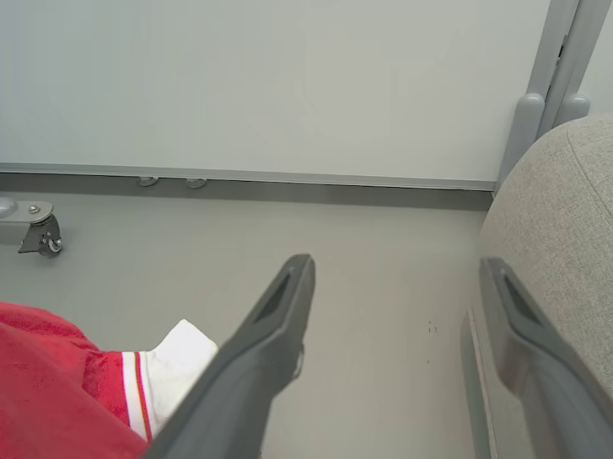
camera depth of the spot at (68, 142) (inches): 31.2
farther from camera (the spot at (555, 440) vs the spot at (504, 99)): spot at (504, 99)
the spot at (324, 56) camera range (inches): 24.1
